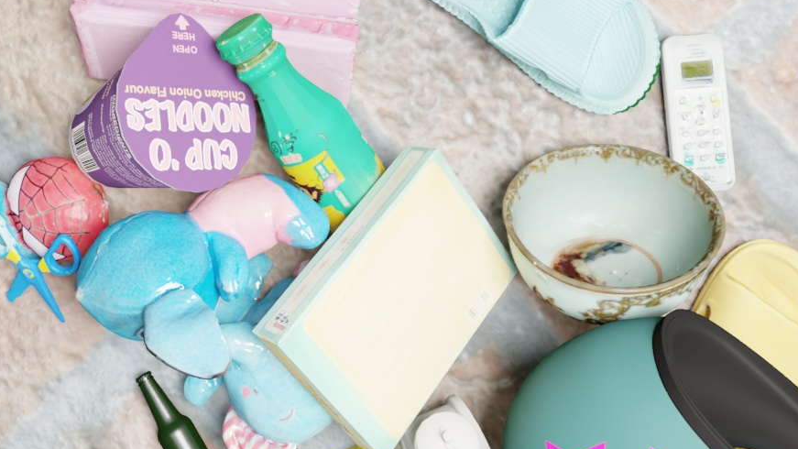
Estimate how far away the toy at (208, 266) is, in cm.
63.4
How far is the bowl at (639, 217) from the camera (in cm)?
66.4
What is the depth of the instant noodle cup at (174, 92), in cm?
67.2
